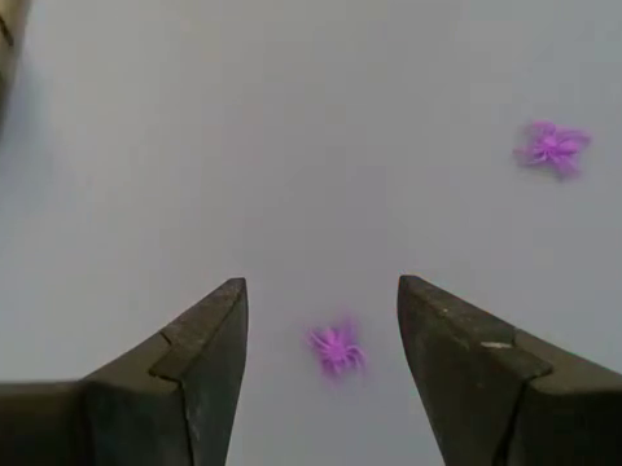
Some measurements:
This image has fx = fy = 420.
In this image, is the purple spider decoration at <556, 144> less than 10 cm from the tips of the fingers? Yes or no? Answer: No.
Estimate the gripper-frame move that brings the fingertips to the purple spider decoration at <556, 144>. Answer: 11.9 cm right, 2.5 cm up and 10.4 cm forward.
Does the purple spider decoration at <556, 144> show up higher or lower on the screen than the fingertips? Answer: Higher.
